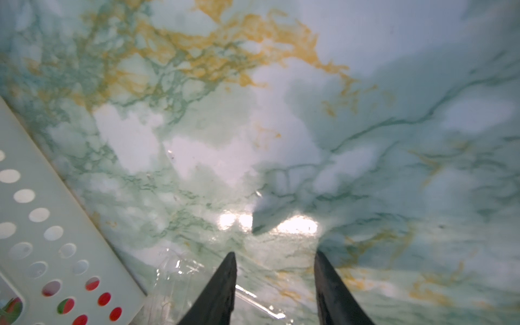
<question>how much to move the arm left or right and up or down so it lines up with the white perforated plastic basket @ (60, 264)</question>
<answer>14cm left; 3cm down</answer>
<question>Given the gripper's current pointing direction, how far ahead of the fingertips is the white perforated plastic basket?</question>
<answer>2cm</answer>
